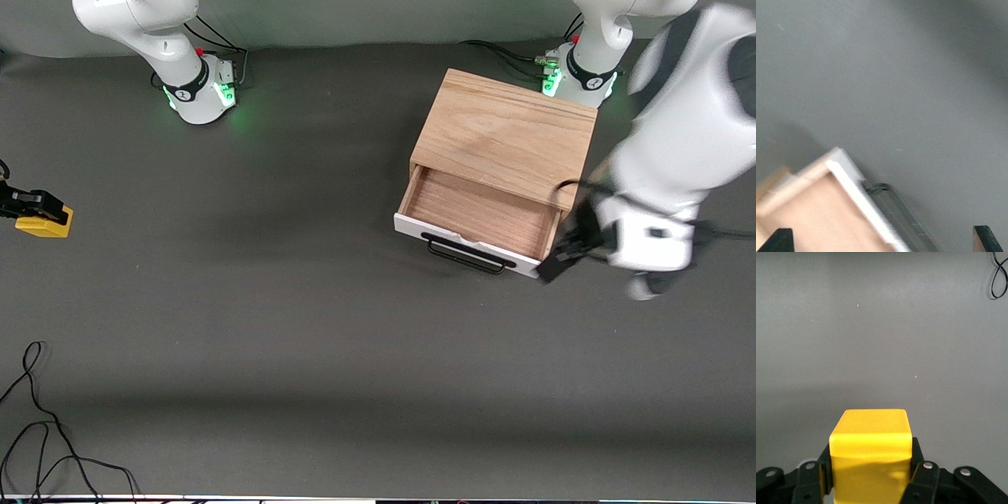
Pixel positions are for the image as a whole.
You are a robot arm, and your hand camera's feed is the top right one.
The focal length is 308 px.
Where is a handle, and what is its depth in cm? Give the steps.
Location: (906, 224)
Edges: (894, 229), (912, 215)
Span in the image = √((912 - 894)² + (229 - 215)²) = 23 px
True span ≈ 3.3 cm
Depth = focal length · true span / span in the image = 308 · 3.3 / 23 = 44.2 cm
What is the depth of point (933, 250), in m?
0.48
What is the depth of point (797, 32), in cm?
54.2
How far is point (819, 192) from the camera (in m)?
0.47
